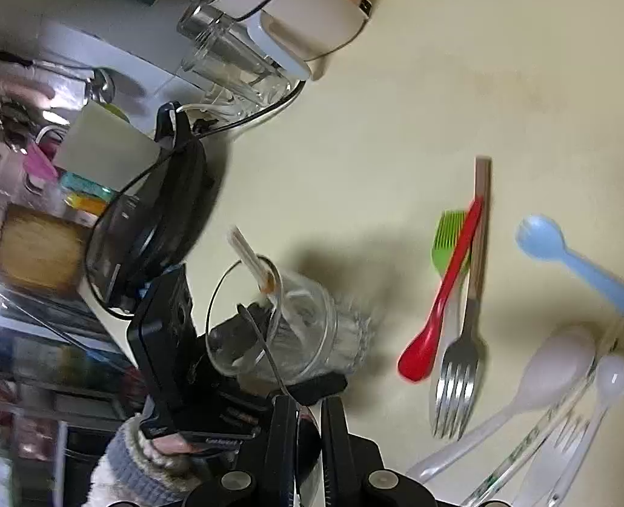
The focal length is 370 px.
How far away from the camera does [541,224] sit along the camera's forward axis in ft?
0.73

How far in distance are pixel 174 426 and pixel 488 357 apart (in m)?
0.23

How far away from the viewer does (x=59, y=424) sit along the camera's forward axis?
1.02m

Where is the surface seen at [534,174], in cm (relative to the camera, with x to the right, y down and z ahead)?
(16.3, -6.4, 23.8)

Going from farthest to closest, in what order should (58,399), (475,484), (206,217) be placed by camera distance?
1. (58,399)
2. (206,217)
3. (475,484)

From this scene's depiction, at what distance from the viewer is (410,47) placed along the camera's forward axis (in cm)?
38.3

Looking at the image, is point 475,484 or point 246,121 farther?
point 246,121

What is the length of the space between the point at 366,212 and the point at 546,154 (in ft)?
0.56

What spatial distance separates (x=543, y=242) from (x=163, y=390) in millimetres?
284

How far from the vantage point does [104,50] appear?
1.802 ft

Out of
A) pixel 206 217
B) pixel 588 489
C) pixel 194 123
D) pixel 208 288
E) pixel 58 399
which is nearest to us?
pixel 588 489

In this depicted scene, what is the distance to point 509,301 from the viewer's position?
0.22 m

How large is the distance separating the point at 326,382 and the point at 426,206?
0.535 feet

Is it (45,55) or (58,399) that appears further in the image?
(58,399)

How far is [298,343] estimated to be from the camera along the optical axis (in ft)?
0.82

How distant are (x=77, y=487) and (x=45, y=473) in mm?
205

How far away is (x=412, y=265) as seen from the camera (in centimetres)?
28.9

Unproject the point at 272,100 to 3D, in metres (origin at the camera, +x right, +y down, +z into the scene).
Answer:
(-0.059, -0.238, 0.543)

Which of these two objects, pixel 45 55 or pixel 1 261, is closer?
pixel 45 55

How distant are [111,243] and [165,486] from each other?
473mm

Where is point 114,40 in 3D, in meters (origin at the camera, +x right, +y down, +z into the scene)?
(-0.345, -0.405, 0.532)

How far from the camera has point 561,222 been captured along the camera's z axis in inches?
8.41

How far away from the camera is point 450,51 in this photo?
33.8cm
